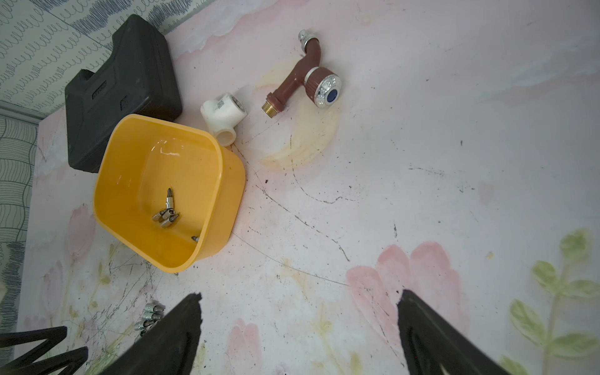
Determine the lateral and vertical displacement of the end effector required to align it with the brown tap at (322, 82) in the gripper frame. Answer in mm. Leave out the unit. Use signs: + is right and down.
25, -77
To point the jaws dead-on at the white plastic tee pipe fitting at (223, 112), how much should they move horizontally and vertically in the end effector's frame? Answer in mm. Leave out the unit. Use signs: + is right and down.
-104, -40
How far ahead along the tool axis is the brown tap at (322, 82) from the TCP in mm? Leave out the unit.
194
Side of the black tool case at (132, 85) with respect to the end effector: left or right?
left
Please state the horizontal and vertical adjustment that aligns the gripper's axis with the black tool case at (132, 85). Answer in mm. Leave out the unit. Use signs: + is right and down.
-266, -69
